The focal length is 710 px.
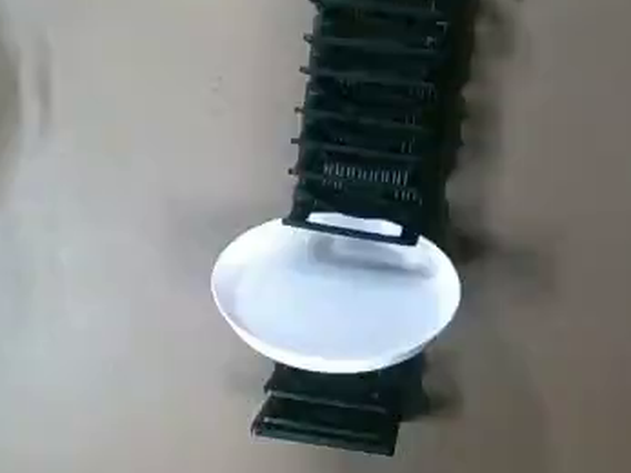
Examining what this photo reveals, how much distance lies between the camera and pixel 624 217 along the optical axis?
1.888 ft

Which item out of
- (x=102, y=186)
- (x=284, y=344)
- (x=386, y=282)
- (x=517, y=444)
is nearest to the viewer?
(x=284, y=344)

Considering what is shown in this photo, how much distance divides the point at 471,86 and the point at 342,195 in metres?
0.143

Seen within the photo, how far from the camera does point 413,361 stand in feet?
2.048

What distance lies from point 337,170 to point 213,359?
218mm

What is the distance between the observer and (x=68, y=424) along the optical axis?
2.307 feet

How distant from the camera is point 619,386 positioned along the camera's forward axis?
591 millimetres

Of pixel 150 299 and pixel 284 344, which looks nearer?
pixel 284 344

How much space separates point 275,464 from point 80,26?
426 millimetres

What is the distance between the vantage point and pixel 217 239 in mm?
653

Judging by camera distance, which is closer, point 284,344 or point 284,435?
point 284,344

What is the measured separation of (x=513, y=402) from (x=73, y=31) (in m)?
0.504

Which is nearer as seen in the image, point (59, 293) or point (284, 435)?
point (284, 435)

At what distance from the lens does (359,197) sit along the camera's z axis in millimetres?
582

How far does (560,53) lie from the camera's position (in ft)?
1.882

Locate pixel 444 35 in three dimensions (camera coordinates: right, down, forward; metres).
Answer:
(0.102, -0.158, 0.560)

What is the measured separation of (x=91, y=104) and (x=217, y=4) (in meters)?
0.142

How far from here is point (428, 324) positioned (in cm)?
50.2

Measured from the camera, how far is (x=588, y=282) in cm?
58.8

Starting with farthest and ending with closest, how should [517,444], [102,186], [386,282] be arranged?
[102,186] > [517,444] > [386,282]

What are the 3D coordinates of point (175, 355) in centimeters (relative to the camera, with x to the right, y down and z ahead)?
(-12.8, 11.2, 67.3)

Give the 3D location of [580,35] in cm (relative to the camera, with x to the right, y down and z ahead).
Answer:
(21.8, -16.6, 56.9)

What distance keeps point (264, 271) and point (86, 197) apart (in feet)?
0.662
